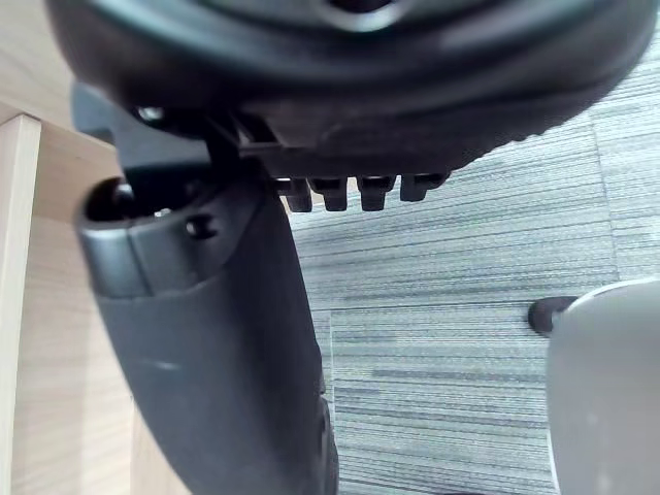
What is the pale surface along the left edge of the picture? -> Light wood furniture or panelling
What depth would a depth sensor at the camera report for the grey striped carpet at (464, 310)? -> 0.522 m
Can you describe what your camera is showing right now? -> A black mechanical hand or gripper fills much of the view, with a thick part reaching down the left and a row of small dark tips near the middle. Behind it is a grey, streaky carpet. Pale wood surfaces run along the left, and a smooth greyish-white object is partly visible at the lower right.
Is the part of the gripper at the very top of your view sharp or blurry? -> Rather blurry
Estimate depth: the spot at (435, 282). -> 0.544 m
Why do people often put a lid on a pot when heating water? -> A lid traps heat, so the water boils sooner.
